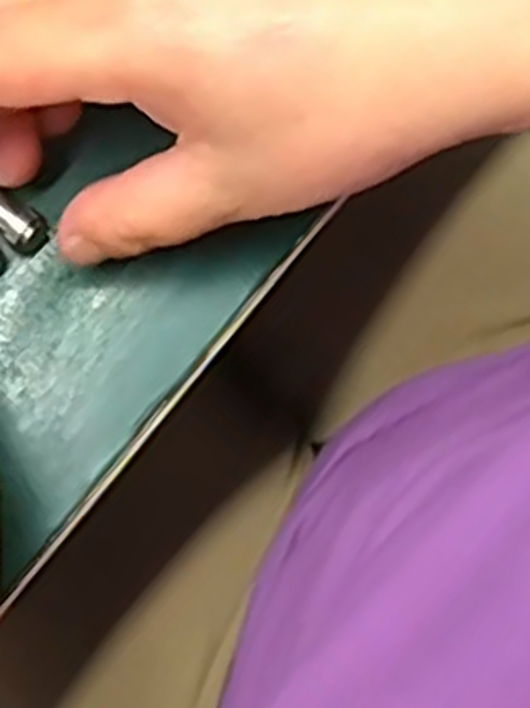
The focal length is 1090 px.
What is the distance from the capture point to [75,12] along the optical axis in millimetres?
216

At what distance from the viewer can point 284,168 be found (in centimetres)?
23.3

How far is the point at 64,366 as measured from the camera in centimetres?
28.6

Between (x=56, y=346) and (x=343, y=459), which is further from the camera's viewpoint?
(x=343, y=459)

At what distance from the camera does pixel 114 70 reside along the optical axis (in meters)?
0.218

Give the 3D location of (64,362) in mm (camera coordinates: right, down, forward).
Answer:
(-53, 2, 286)

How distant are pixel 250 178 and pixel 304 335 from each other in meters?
0.244

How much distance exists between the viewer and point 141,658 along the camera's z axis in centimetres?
42.7

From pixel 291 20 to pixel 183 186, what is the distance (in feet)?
0.162

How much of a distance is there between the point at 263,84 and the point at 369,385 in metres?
0.268

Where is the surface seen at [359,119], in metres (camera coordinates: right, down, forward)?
(0.020, -0.049, 0.224)

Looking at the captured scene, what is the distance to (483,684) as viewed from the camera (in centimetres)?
23.2

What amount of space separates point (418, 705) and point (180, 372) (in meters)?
0.098

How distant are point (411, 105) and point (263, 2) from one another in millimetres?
38

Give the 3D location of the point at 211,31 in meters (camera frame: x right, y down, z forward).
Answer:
(-0.011, -0.065, 0.215)

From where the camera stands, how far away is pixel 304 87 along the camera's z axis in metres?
0.219

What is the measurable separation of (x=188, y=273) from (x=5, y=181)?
2.13 inches

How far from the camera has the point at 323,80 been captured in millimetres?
220

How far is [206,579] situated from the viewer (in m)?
0.443
